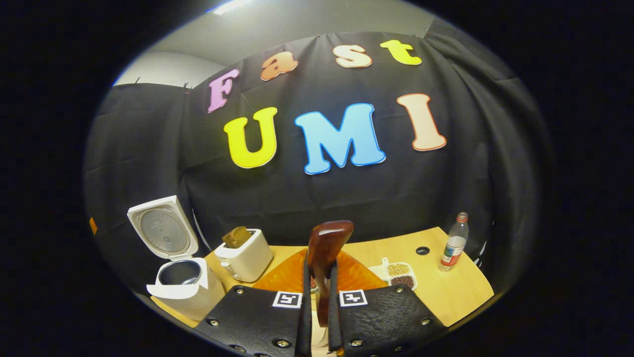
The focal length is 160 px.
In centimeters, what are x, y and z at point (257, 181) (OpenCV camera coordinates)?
(-29.4, 0.2, 72.9)

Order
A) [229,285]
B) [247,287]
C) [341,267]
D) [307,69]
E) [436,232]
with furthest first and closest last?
[307,69] > [436,232] > [229,285] > [341,267] > [247,287]

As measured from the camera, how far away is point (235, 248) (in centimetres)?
44.3

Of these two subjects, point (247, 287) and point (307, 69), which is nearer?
point (247, 287)

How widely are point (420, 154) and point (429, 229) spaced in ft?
1.295

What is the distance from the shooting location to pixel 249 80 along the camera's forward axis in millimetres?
658

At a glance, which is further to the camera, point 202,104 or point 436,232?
point 202,104

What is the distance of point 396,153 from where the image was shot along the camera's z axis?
573mm

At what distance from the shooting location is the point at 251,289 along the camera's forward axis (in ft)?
0.208

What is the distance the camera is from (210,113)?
727 millimetres

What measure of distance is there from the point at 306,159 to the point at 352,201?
27.9cm

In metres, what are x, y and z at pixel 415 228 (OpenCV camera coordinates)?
(0.443, 0.248, 0.595)

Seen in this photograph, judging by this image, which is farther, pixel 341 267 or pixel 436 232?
pixel 436 232

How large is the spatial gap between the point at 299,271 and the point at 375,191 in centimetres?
58.0

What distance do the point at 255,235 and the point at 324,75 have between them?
0.829 meters

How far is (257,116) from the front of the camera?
0.676m

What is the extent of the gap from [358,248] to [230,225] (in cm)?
73.4

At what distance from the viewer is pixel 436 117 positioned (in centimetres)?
48.9

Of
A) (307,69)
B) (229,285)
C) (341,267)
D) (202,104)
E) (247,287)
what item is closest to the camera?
(247,287)

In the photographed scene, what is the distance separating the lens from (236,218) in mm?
796

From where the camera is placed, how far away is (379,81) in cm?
53.1

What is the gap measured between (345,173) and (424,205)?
38.7 cm

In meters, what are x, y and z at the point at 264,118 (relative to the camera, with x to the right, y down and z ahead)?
(-0.256, -0.337, 0.671)
